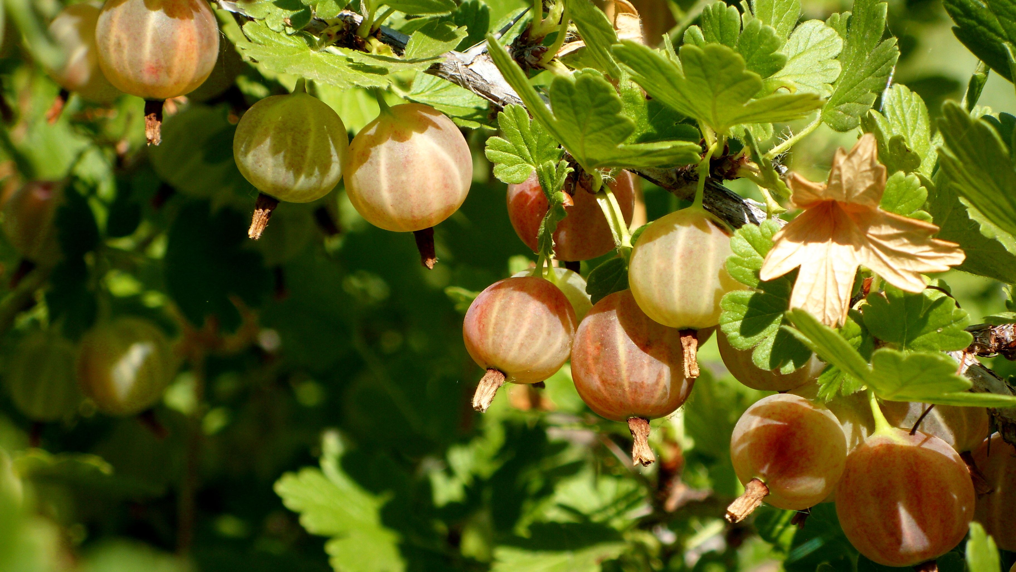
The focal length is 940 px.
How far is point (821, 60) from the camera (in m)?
0.138
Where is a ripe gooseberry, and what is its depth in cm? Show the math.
Location: (629, 367)
Edge pixels: (607, 296), (653, 459)
Size in the image = sqrt((653 - 607)^2 + (459 - 296)^2) = 169 px
Actual size ≈ 2.4 cm
Distance from the camera = focal length * actual size / size in the image = 940 * 2.4 / 169 = 13.3 cm
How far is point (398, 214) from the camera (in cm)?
14.0
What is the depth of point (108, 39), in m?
0.146
